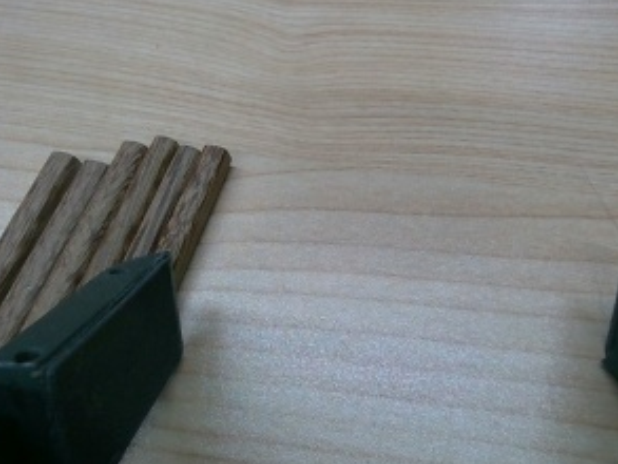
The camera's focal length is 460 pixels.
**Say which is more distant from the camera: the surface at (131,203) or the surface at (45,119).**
surface at (45,119)

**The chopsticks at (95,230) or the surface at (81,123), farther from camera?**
surface at (81,123)

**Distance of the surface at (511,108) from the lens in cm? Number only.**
12.4

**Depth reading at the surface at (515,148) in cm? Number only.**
11.8

